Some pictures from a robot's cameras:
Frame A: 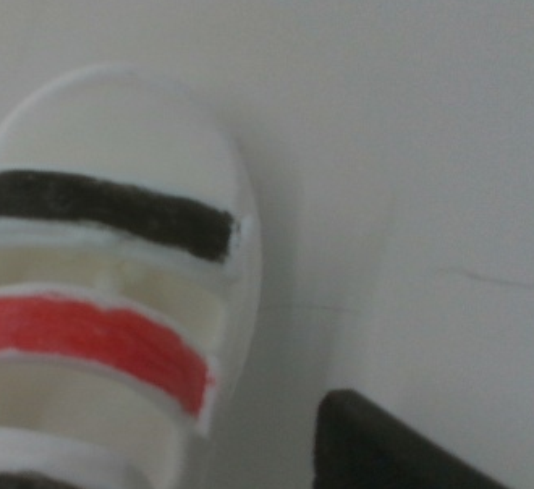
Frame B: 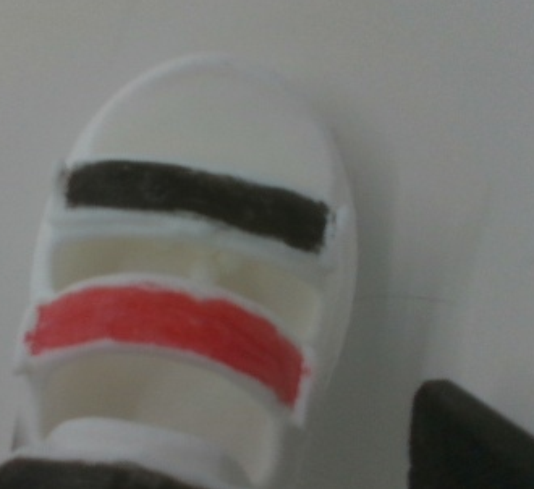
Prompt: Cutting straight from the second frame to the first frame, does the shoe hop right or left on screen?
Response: left

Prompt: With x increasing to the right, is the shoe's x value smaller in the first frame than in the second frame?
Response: yes

